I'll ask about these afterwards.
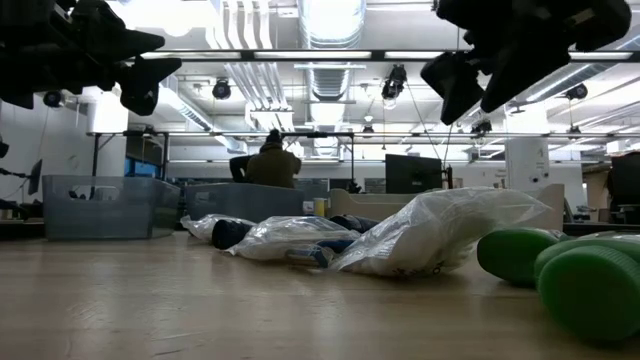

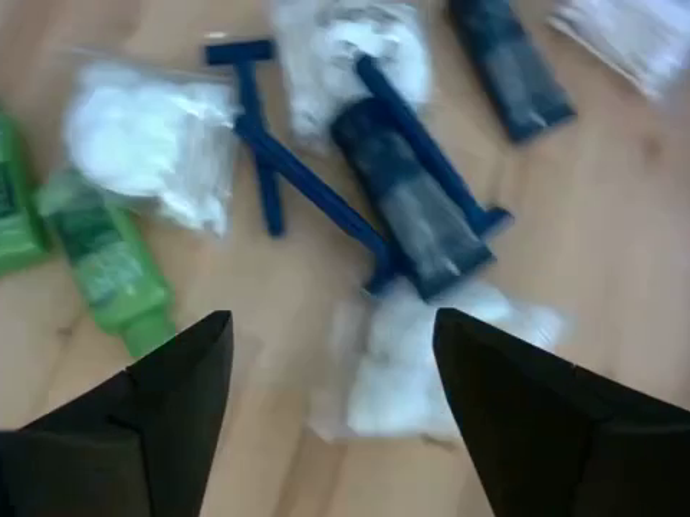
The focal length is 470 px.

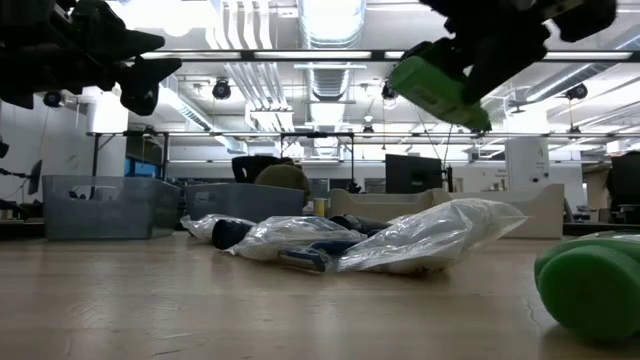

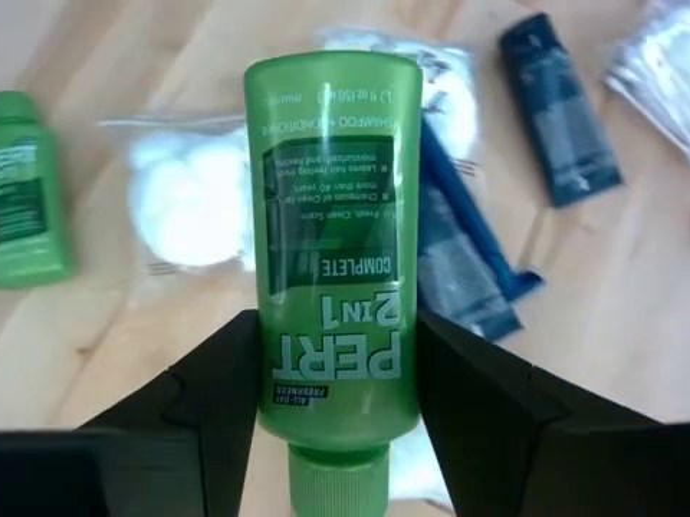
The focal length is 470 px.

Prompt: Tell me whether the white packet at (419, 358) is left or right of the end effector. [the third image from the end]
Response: Right

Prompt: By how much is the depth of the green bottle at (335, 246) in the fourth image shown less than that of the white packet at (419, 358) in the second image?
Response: 12.2 centimetres

